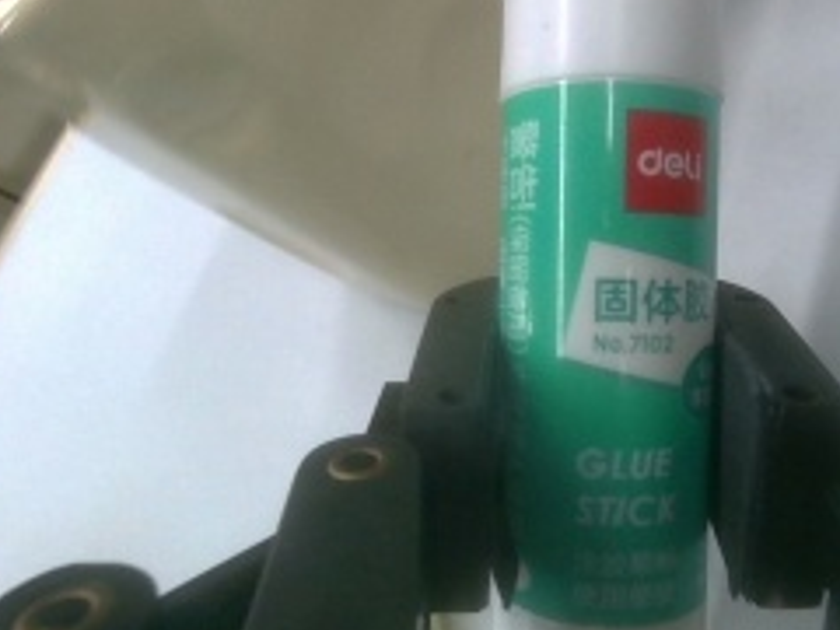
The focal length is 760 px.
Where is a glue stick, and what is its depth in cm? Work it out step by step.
Pixel: (610, 61)
Endpoints: (500, 291), (710, 296)
Apparent size = √((710 − 500)² + (296 − 291)²) = 210 px
Actual size ≈ 2.4 cm
Depth = focal length × actual size / apparent size = 760 × 2.4 / 210 = 8.7 cm
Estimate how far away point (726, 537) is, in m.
0.082
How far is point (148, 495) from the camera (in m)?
0.231
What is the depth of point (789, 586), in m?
0.076
